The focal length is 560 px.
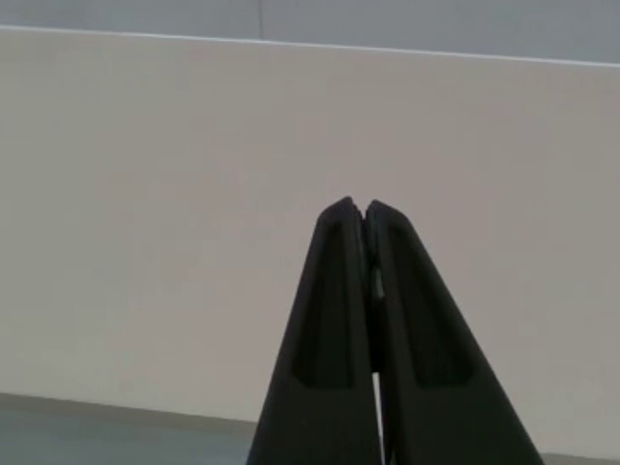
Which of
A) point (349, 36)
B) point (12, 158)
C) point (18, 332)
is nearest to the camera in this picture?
point (18, 332)

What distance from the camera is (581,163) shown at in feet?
1.68

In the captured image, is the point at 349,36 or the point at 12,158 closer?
the point at 12,158

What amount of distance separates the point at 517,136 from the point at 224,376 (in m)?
0.38

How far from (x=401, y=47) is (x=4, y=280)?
0.54 meters

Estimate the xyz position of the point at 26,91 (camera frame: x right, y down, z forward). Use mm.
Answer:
(-303, -151, 603)

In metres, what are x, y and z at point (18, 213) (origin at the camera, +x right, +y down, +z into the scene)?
(-0.234, -0.015, 0.453)

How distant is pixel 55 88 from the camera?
0.61 meters

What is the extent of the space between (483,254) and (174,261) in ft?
0.75

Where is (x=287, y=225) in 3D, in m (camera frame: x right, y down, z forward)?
(-0.017, -0.006, 0.444)

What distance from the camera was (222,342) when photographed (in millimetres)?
359

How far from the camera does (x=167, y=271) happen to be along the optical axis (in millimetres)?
407

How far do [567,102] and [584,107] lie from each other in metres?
0.02

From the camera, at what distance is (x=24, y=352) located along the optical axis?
0.35 meters

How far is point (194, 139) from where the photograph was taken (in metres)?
0.54

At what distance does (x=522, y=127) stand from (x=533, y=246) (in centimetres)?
18.6

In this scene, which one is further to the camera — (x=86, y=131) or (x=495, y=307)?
(x=86, y=131)

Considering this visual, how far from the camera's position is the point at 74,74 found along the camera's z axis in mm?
634

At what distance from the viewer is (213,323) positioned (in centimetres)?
37.1

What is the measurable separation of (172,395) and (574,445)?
23.0cm

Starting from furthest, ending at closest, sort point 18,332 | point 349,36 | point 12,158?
1. point 349,36
2. point 12,158
3. point 18,332

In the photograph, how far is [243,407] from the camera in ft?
1.06

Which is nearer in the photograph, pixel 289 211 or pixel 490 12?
pixel 289 211
